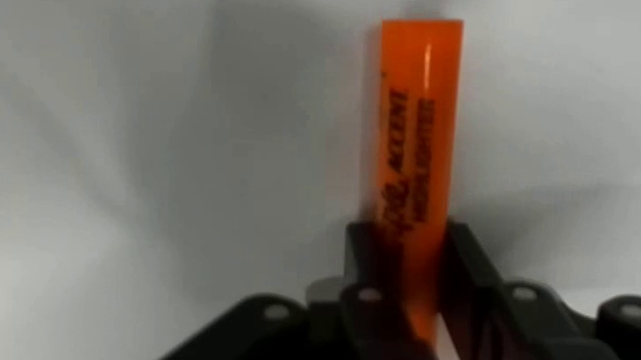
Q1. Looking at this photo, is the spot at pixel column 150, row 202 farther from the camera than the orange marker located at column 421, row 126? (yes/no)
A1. Yes

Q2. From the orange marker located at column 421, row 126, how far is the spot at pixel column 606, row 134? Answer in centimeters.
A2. Close to 5.6 cm.

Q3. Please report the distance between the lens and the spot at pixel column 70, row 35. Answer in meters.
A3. Maybe 0.156 m.

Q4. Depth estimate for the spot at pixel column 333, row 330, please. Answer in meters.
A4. Roughly 0.124 m.

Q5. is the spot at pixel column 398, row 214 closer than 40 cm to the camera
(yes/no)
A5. Yes

